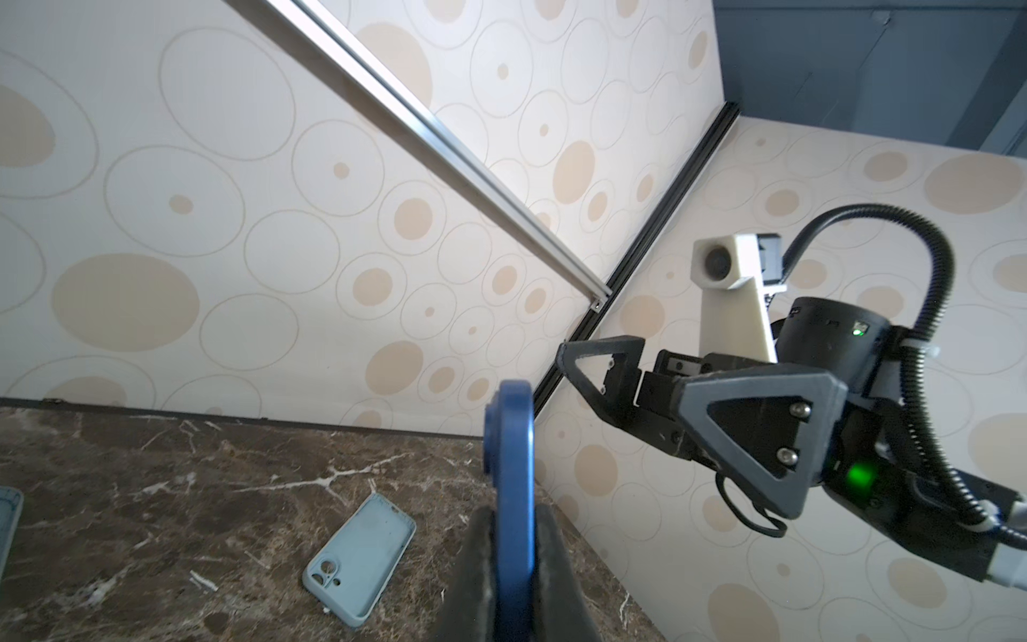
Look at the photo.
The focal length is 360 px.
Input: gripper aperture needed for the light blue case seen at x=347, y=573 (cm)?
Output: approx. 7.6 centimetres
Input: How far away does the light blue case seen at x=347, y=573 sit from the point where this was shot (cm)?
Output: approx. 37.3 centimetres
